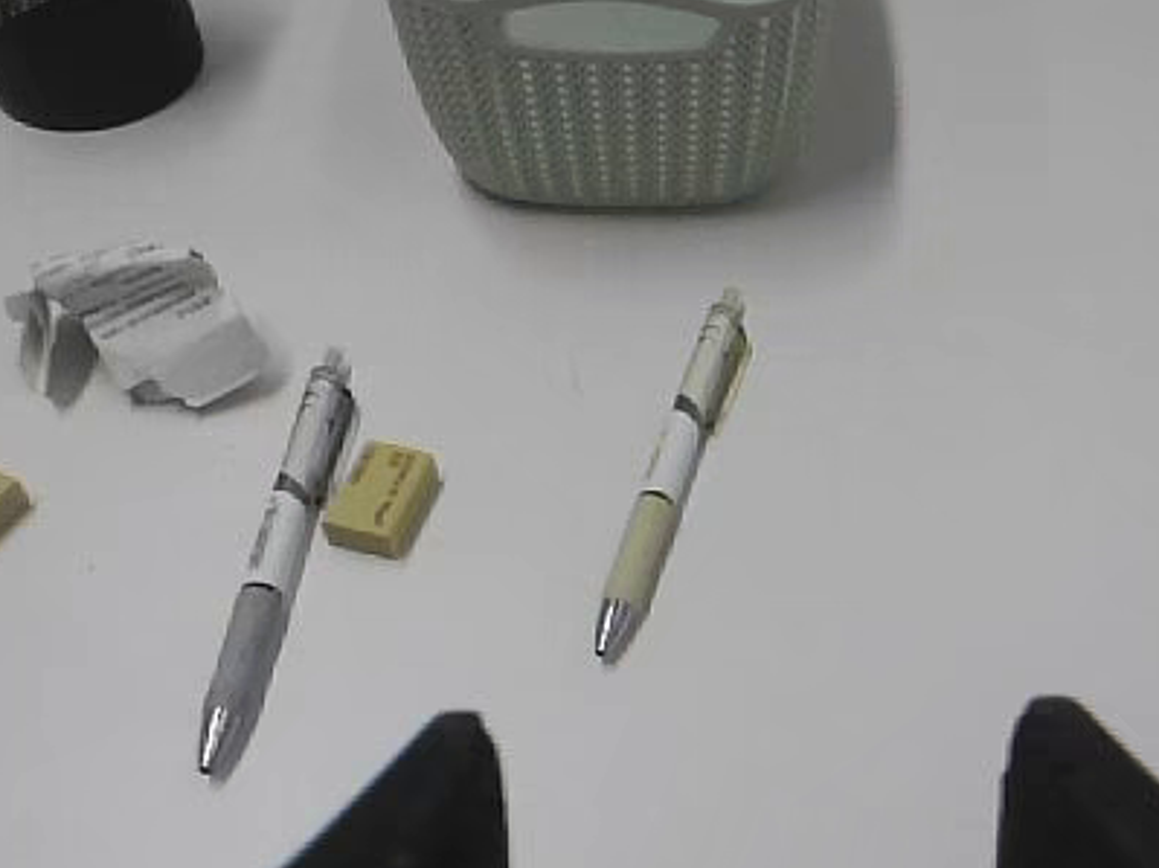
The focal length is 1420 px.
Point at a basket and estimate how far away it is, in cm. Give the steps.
Location: (611, 36)
Endpoints: (402, 43), (820, 43)
Size in the image = 820 − 402 = 418 px
Real size ≈ 13.2 cm
Distance = focal length × real size / size in the image = 1420 × 13.2 / 418 = 44.8 cm
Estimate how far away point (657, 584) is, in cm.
40.4
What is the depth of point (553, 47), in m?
0.435
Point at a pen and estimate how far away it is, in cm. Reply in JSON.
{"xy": [262, 605], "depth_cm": 38.5}
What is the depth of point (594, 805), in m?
0.363
